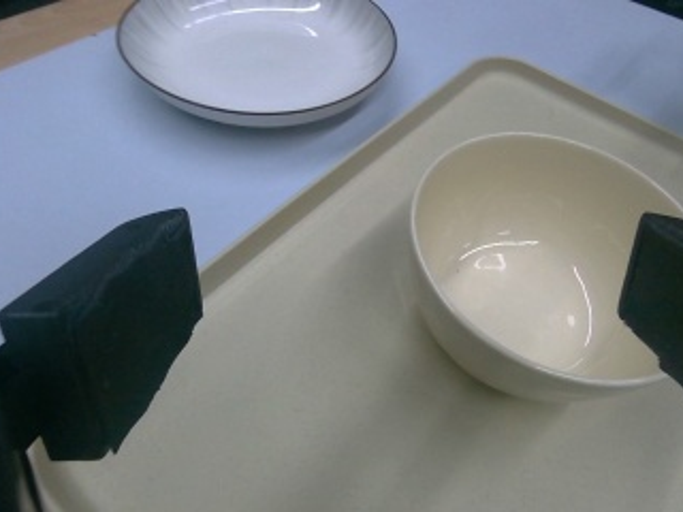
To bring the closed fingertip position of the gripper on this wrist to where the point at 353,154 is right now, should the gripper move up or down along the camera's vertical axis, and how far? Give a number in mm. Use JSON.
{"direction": "up", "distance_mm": 54}

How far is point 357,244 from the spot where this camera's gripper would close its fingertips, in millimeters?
141

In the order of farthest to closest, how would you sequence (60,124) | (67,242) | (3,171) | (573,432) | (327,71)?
1. (327,71)
2. (60,124)
3. (3,171)
4. (67,242)
5. (573,432)

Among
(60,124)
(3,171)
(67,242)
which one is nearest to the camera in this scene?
(67,242)

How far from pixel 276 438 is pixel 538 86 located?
0.306m

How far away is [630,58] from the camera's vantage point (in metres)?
0.377

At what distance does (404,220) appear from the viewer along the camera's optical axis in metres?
0.259

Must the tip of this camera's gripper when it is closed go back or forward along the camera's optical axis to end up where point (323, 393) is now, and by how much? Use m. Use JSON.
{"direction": "forward", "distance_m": 0.094}

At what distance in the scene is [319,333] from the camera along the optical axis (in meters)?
0.217

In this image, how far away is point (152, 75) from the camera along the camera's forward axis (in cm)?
30.7

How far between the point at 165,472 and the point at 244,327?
66 millimetres

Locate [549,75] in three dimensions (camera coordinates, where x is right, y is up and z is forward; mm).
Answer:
(155, 135, 333)

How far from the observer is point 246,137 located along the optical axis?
0.978ft

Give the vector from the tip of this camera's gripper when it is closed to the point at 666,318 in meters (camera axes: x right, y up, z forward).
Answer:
(0.042, -0.015, -0.032)

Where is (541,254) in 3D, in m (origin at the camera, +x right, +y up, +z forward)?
(0.106, 0.001, 0.239)

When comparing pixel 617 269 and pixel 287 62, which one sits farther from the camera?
pixel 287 62

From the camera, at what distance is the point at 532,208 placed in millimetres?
235

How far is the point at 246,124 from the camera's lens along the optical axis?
272 mm

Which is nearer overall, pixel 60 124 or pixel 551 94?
pixel 60 124

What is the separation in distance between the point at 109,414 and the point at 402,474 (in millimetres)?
147

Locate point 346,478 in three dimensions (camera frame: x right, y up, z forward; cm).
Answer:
(0.2, -8.7, 18.1)

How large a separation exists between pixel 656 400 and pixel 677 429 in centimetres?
1.4

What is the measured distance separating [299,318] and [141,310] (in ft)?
0.502

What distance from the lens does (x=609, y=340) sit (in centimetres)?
20.9

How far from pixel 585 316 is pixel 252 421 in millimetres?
165

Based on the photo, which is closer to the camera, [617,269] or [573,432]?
[573,432]

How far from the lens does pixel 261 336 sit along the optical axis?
21.5cm
